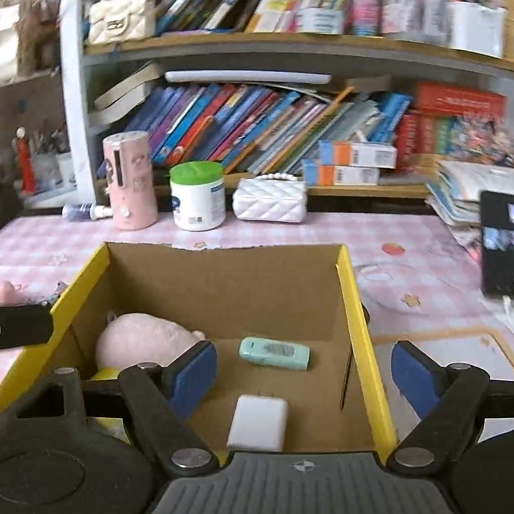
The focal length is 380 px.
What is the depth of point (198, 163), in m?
0.62
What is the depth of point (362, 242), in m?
0.60
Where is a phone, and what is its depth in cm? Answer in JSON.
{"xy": [503, 214], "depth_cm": 48.5}
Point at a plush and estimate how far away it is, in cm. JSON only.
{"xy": [130, 340], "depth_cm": 28.4}
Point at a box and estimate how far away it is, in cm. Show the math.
Position in the image: (361, 154)
Opposite edges: (319, 152), (396, 156)
Span in pixels = sqrt((396 - 319)^2 + (156 - 152)^2) = 77 px
Actual span ≈ 14.6 cm
Depth = focal length * actual span / span in pixels = 380 * 14.6 / 77 = 72.1 cm
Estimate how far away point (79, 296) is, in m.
0.28
